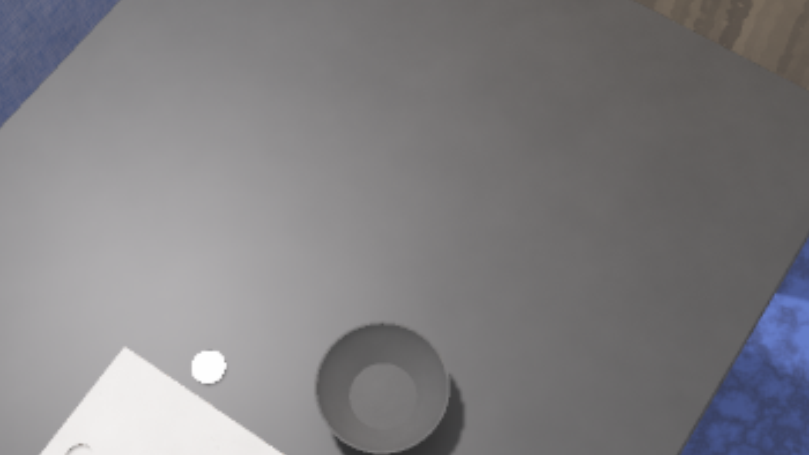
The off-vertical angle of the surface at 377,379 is 90°.
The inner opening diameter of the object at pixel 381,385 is 0.082 m.
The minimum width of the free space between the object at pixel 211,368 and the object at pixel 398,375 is 0.068 m.
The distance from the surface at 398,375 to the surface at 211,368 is 0.124 m.
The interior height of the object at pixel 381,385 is 0.022 m.
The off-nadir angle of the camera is 24°.
